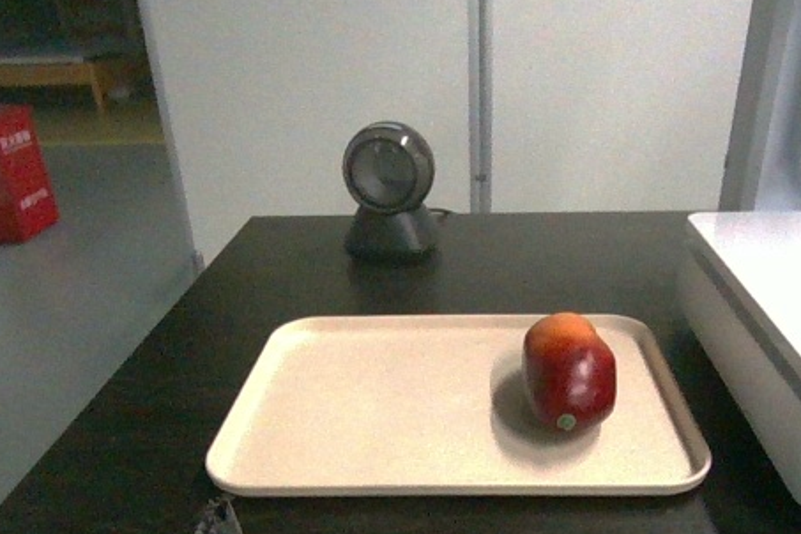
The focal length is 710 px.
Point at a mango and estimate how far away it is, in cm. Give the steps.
Location: (568, 370)
Endpoints: (524, 373), (616, 373)
Size in pixels = 616 - 524 = 92 px
Real size ~ 5.7 cm
Depth = focal length * real size / size in pixels = 710 * 5.7 / 92 = 44.0 cm
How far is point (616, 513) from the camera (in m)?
0.400
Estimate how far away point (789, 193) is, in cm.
64.2
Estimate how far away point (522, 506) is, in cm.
40.9
